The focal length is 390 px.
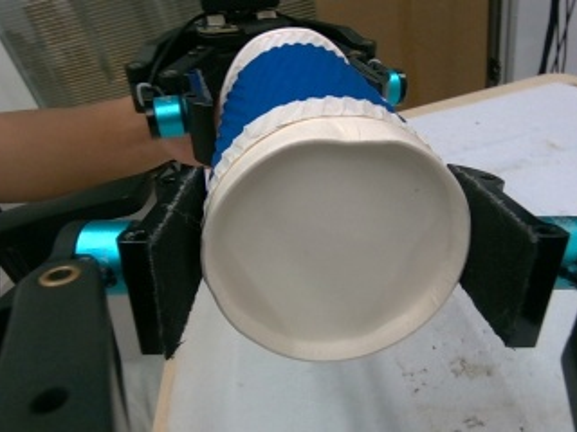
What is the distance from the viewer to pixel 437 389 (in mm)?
207

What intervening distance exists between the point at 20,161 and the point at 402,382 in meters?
0.369

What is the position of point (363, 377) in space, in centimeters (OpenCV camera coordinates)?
(4.3, 9.3, 22.4)

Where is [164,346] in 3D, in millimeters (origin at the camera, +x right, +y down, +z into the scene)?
(-26, 27, 82)

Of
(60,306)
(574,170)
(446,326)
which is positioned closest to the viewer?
(60,306)

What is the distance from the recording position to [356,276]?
0.290 feet

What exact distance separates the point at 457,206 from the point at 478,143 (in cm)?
40.3

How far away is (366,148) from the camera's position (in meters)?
0.076

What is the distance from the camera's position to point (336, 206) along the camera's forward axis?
8.2 centimetres

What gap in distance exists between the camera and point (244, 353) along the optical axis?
26.0 cm

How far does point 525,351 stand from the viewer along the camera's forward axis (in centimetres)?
21.3

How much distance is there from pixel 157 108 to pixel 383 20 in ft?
5.962

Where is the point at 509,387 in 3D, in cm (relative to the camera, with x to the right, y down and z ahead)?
(11.4, 8.9, 19.9)

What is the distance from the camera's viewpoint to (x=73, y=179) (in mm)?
375

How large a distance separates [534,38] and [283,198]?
209.6 cm

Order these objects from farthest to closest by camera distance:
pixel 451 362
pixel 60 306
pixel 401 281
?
pixel 451 362 → pixel 401 281 → pixel 60 306

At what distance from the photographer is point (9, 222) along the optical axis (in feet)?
1.393

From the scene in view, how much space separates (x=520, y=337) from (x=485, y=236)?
2.3 centimetres

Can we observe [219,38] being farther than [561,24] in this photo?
No

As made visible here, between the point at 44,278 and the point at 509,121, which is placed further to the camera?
the point at 509,121

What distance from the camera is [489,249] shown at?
8.8cm

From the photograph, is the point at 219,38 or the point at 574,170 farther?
the point at 574,170
